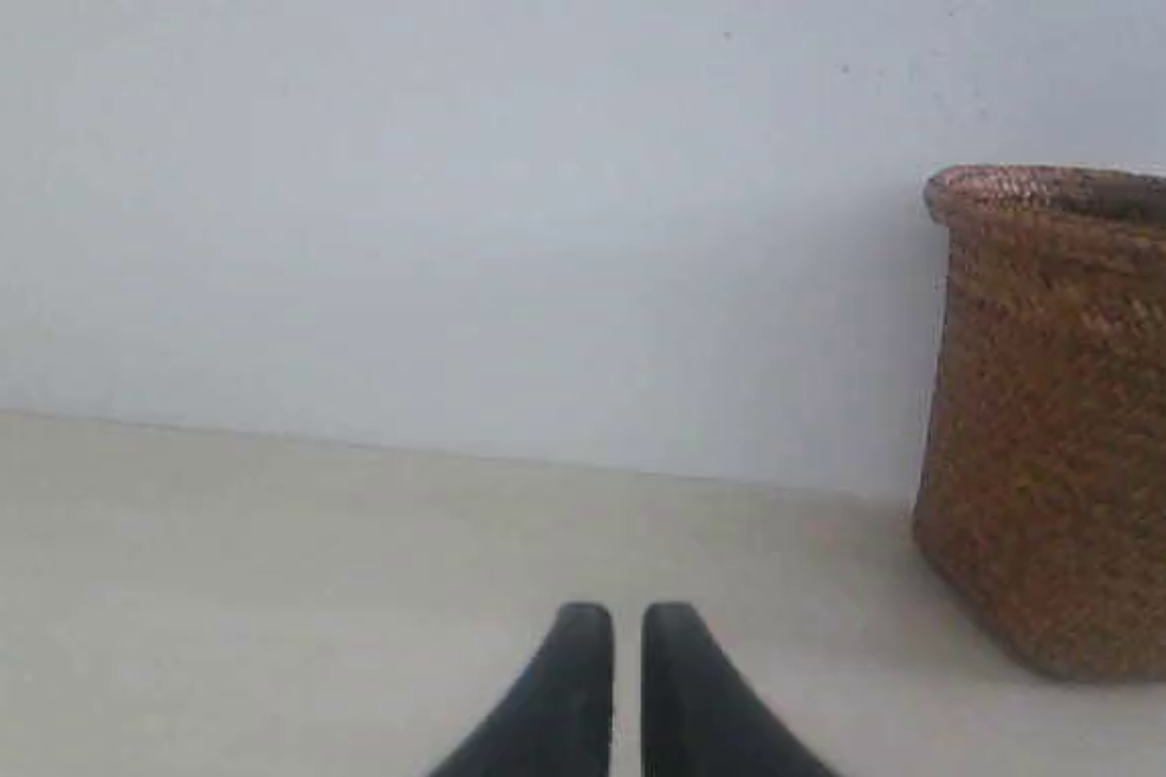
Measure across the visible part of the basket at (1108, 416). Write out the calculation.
True size ≈ 28.6 cm
Edge pixels: (1101, 171), (1101, 680)
Apparent size = 680 - 171 = 509 px
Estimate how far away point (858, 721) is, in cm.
47.5
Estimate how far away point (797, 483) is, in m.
0.68
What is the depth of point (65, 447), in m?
0.65
